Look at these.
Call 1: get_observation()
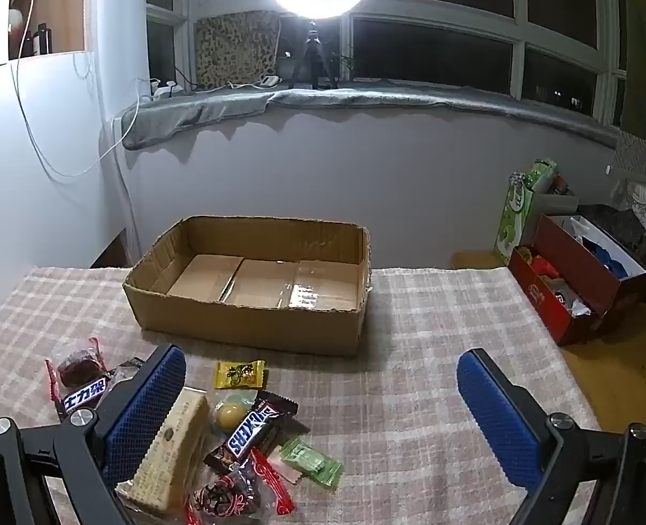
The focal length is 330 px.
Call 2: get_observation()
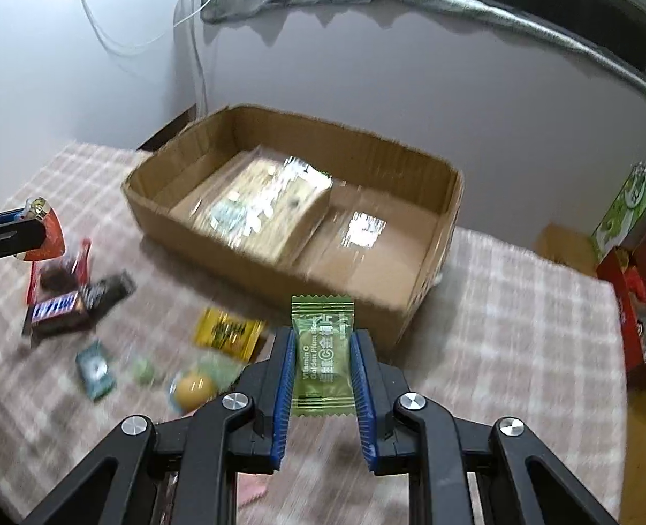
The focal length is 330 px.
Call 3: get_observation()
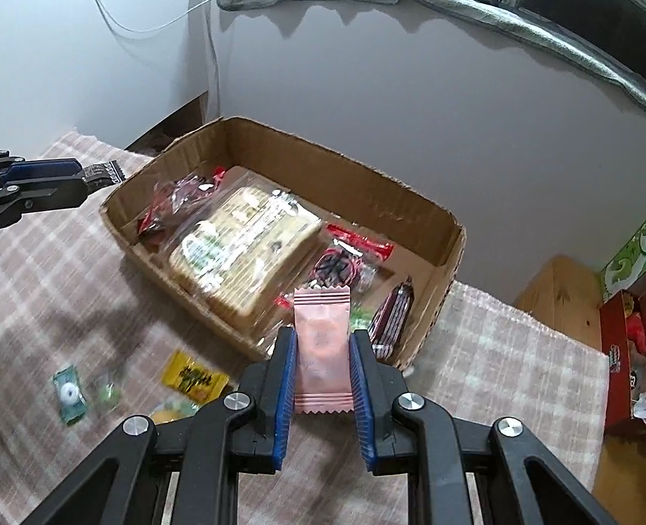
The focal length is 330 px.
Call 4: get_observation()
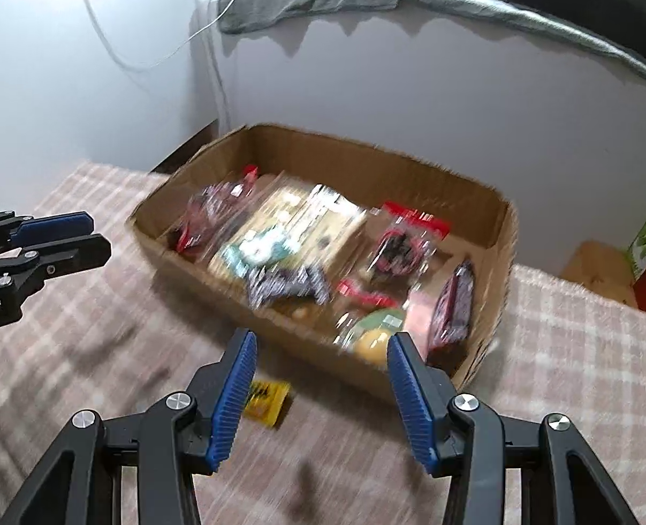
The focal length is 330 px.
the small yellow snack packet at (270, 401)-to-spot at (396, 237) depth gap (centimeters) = 4.1
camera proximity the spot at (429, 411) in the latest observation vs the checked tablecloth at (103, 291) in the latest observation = spot at (429, 411) in the latest observation
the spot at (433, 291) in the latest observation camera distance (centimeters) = 23.5
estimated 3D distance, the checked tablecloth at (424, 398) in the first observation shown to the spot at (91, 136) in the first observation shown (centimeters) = 88.4
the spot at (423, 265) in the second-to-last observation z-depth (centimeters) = 28.3
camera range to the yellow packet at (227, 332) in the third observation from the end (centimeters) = 22.3
